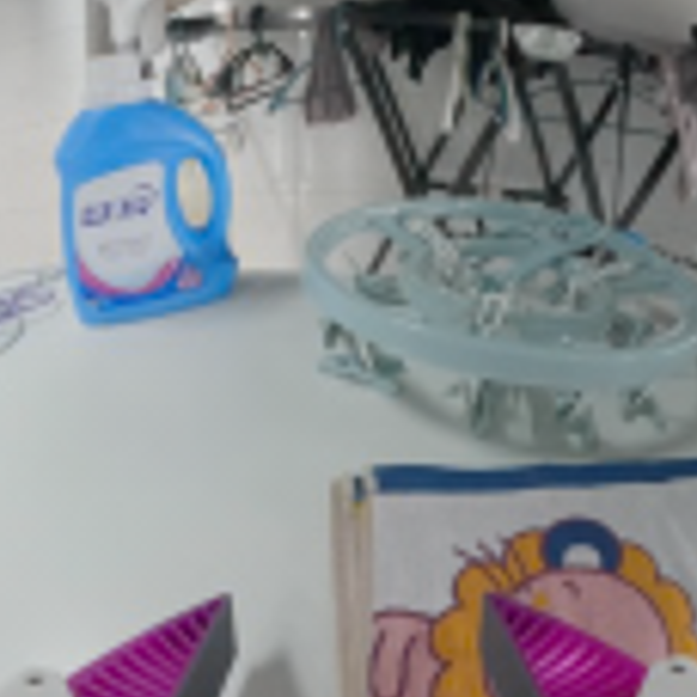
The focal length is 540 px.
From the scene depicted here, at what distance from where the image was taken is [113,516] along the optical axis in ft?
0.84

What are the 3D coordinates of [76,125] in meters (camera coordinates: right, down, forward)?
(-0.215, -0.182, 0.359)

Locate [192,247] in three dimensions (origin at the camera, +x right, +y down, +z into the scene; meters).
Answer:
(-0.136, -0.091, 0.452)

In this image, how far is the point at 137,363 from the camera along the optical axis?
0.39 m

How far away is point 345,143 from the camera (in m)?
1.49

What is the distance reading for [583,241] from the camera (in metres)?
0.46

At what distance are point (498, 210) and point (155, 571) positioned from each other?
445 millimetres

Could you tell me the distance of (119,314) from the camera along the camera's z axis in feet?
1.43

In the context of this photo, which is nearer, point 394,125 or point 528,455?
point 528,455

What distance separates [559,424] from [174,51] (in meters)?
0.91

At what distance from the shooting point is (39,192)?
60.52 inches

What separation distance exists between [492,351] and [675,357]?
0.389 feet

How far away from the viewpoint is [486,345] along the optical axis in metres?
0.27

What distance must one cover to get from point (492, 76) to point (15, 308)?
856 millimetres

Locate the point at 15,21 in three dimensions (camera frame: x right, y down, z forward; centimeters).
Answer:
(-106.5, -108.9, 119.4)

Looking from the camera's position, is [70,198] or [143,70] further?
[143,70]

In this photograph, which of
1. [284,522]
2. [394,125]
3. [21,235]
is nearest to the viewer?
[284,522]

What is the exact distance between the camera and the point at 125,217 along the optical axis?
1.320 feet

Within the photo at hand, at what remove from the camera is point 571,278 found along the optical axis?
420 mm

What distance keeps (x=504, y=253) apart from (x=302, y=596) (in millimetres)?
345

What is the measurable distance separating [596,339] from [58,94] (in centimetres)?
168.3

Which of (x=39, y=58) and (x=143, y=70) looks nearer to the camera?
(x=143, y=70)

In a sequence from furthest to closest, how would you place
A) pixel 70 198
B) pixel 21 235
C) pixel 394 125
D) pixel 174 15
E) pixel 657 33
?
pixel 21 235 > pixel 657 33 > pixel 394 125 > pixel 174 15 > pixel 70 198
